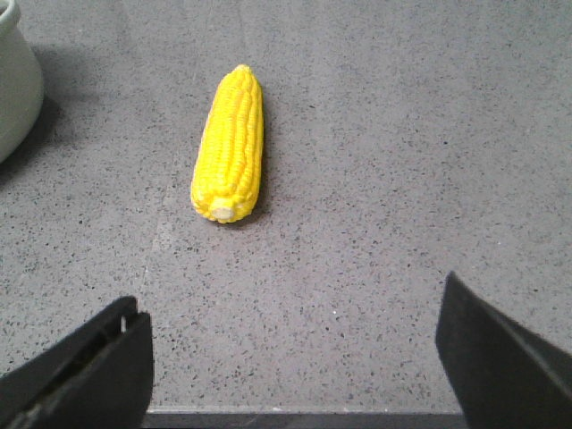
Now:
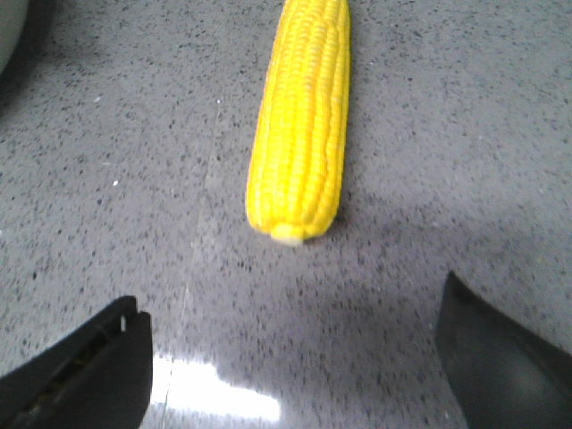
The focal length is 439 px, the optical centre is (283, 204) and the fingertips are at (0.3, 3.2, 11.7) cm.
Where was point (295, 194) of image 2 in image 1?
[222, 172]
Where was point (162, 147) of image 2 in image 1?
[131, 184]
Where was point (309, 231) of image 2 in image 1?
[236, 202]
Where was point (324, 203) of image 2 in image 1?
[245, 179]
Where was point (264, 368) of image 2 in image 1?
[209, 315]
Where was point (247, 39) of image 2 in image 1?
[195, 120]
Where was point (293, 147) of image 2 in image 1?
[221, 148]
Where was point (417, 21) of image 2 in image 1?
[311, 100]
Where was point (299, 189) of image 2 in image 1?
[225, 169]
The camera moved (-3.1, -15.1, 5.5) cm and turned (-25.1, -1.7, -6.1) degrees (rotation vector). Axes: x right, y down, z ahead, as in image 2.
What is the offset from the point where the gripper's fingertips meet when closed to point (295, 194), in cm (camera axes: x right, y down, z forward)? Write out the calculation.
Same point in image 1: (222, 172)
Lens distortion: small
Corrected for the turn = (222, 172) rotated by (25.1, 1.7, 6.1) degrees = (243, -48)
Shift in y = -48 − 194 = -242 px
Pixels from centre = -48 − 204 = -252 px
Depth = (focal length × move down − pixels from centre × move ahead) / shift = (439 × (-15.1) − (-252) × 5.5) / (-242) = (-6628.9 − (-1386)) / (-242) = -5242.9 / (-242) = 21.7 cm
Right of the camera = (x − centre x) × depth / focal length = (295 − 283) × 21.7 / 439 = 0.6 cm
Down from the camera = (y − centre y) × depth / focal length = (194 − 204) × 21.7 / 439 = -0.5 cm
From the fingertips = (right, down, depth) − fingertips = (0.6, -0.5, 21.7) − (0.3, 3.2, 11.7) = (0.3, -3.7, 10.0) cm
Would closing now pinch that exact spot? no
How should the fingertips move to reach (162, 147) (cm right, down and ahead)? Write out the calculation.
Same point in image 1: (131, 184)
Lens distortion: small
Corrected for the turn = (131, 184) rotated by (25.1, 1.7, 6.1) degrees = (141, -44)
Shift in y = -44 − 147 = -191 px
Pixels from centre = -44 − 204 = -248 px
Depth = (focal length × move down − pixels from centre × move ahead) / shift = (439 × (-15.1) − (-248) × 5.5) / (-191) = (-6628.9 − (-1364)) / (-191) = -5264.9 / (-191) = 27.6 cm
Right of the camera = (x − centre x) × depth / focal length = (162 − 283) × 27.6 / 439 = -7.6 cm
Down from the camera = (y − centre y) × depth / focal length = (147 − 204) × 27.6 / 439 = -3.6 cm
From the fingertips = (right, down, depth) − fingertips = (-7.6, -3.6, 27.6) − (0.3, 3.2, 11.7) = (-7.9, -6.8, 15.9) cm
Would closing now pinch that exact spot? no
